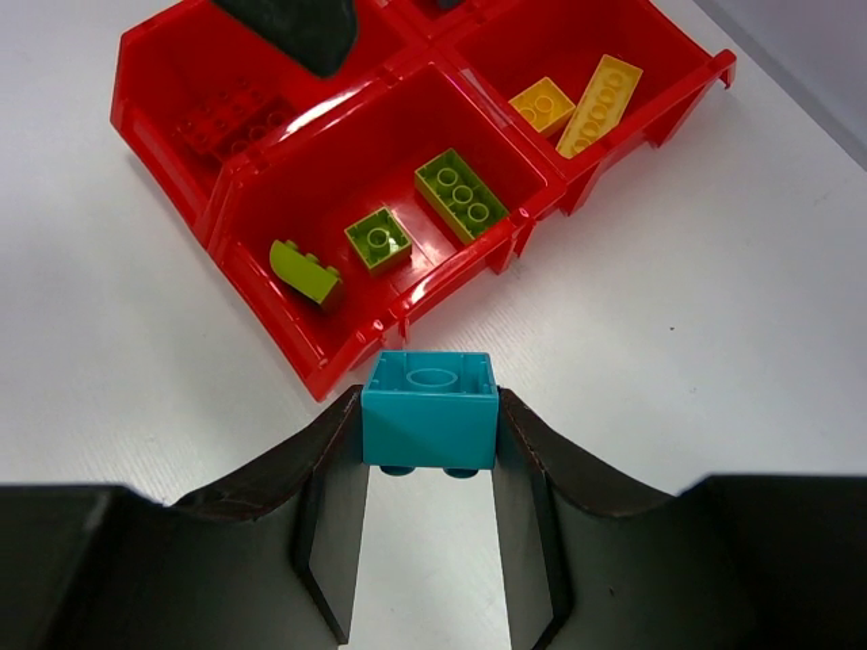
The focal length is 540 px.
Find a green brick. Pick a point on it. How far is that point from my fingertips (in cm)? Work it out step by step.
Where the fingertips would meet: pixel (429, 397), depth: about 14.9 cm
Green brick: pixel (455, 192), depth: about 35.0 cm
Ahead = object depth - fingertip depth = 35.0 - 14.9 = 20.1 cm
Right of the fingertips: about 1.8 cm
Down from the fingertips: about -10.6 cm
Total distance = sqrt(ahead^2 + right^2 + down^2) = sqrt(20.1^2 + 1.8^2 + (-10.6)^2) = 22.8 cm
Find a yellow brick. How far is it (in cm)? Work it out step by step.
Position in the image: (543, 104)
Edges: (528, 88), (562, 125)
Size in pixels = sqrt((562 - 528)^2 + (125 - 88)^2) = 50 px
Real size: about 3.5 cm
Distance = focal length * real size / size in pixels = 540 * 3.5 / 50 = 37.8 cm
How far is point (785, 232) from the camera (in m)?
0.370
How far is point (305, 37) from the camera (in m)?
0.176
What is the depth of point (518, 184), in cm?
31.2
